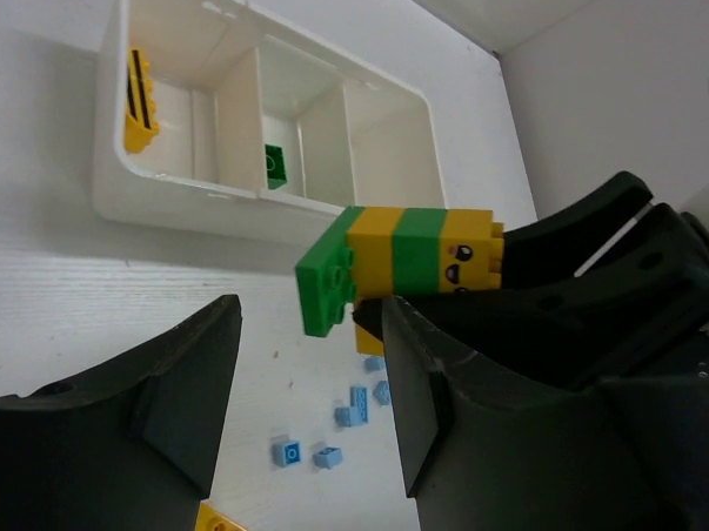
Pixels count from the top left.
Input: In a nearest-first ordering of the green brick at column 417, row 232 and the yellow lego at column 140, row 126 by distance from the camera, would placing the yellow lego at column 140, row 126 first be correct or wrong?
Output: wrong
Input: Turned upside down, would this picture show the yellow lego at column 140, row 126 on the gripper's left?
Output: no
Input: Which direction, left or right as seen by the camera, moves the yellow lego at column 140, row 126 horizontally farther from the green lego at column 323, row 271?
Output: left
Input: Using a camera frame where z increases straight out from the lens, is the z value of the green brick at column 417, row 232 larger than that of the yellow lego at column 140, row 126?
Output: no
